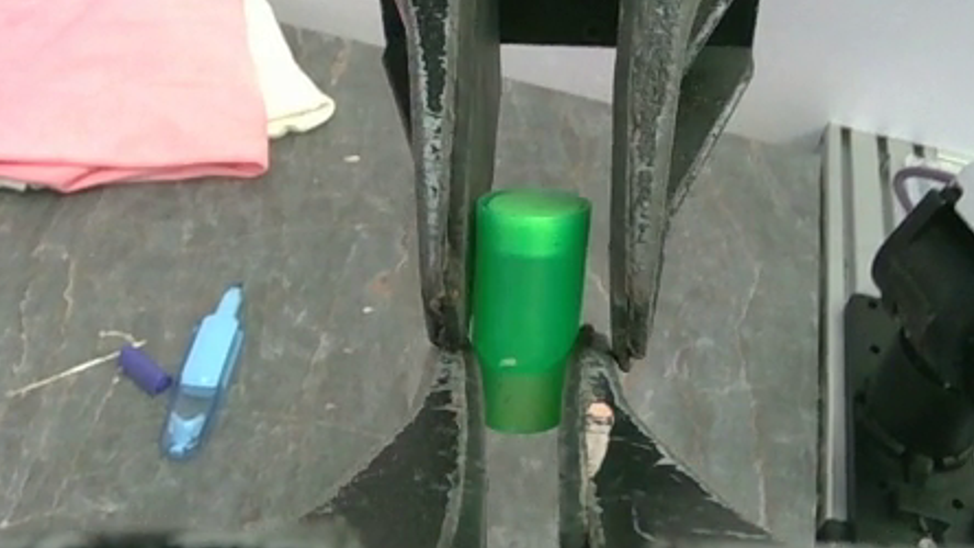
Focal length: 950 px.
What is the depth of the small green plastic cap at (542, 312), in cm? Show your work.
Actual size ≈ 1.4 cm
Endpoints: (474, 308), (579, 315)
Apparent size = √((579 − 474)² + (315 − 308)²) = 105 px
Distance from the camera = focal length × actual size / apparent size = 950 × 1.4 / 105 = 12.7 cm
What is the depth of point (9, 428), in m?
0.459
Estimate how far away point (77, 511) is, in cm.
43.3
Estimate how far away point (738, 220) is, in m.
0.668
